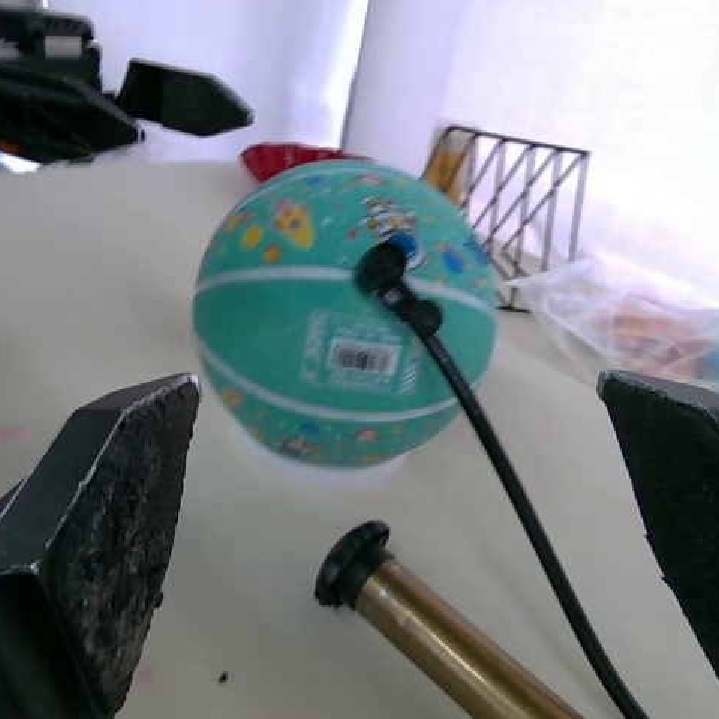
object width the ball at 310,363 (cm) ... 16.1
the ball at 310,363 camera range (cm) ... 28.1
